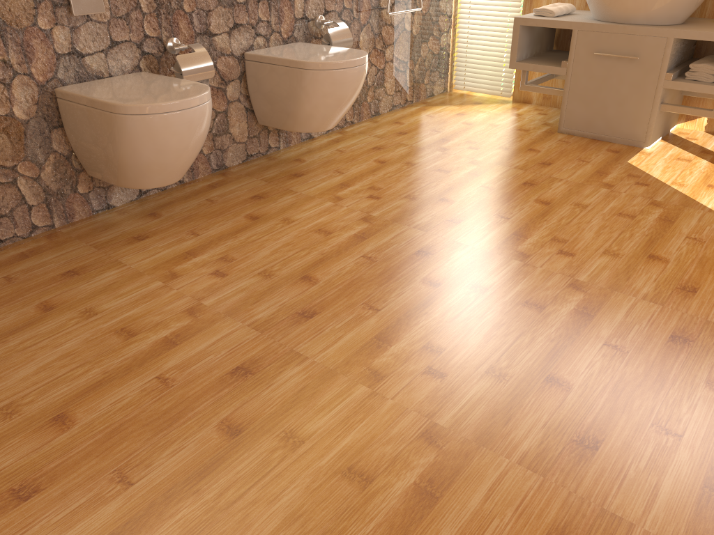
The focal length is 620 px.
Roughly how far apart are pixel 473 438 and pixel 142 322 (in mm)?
990

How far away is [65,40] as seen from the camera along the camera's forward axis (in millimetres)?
2144

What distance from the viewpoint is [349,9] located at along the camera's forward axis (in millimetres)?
3215

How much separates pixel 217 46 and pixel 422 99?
5.61 feet

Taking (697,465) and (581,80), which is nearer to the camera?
(697,465)

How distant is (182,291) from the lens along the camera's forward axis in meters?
1.93

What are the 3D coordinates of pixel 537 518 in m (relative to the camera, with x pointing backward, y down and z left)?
(-1.18, 0.48, -0.34)

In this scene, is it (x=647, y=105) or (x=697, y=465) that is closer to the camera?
(x=697, y=465)

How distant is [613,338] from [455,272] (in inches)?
21.0

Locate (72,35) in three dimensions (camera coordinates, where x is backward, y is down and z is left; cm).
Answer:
(-216, -81, 99)

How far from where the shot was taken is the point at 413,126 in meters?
3.52

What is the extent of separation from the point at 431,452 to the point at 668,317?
90cm

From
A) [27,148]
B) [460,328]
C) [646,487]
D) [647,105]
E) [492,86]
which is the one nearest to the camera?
[646,487]

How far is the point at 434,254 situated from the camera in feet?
7.00

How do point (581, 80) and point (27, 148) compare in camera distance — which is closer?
point (27, 148)

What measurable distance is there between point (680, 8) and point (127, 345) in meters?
2.84

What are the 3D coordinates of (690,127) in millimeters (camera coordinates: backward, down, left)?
(-3414, -772, -1842)

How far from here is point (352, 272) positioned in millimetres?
2025

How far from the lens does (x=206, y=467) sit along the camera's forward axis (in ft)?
4.25

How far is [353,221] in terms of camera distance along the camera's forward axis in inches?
93.9

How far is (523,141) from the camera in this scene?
325cm

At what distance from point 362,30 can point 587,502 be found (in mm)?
2787

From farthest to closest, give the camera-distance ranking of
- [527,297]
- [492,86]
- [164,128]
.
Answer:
[492,86]
[164,128]
[527,297]
